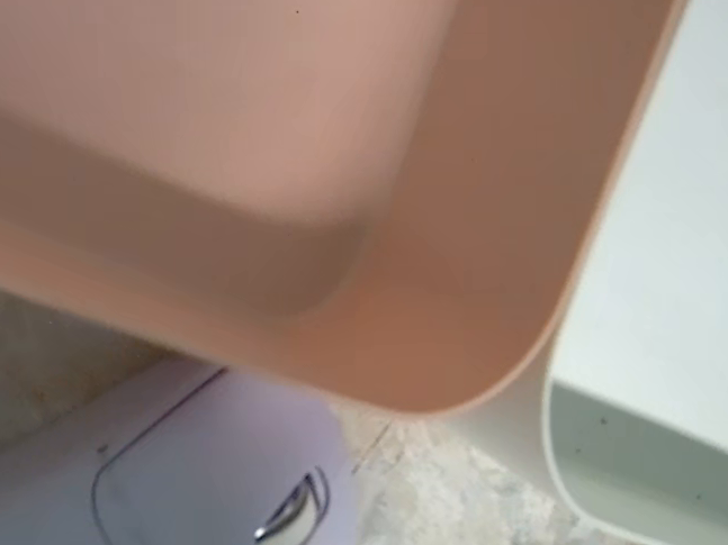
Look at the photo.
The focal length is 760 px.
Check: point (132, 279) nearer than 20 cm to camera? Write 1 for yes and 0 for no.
1
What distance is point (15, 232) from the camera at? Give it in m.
Depth: 0.120 m.
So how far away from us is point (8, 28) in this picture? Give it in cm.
It's about 11.9 cm away.
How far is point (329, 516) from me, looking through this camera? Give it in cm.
Roughly 14.2 cm from the viewpoint.
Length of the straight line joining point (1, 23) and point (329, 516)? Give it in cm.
9.9 cm
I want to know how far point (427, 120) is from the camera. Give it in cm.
About 16.5 cm from the camera.
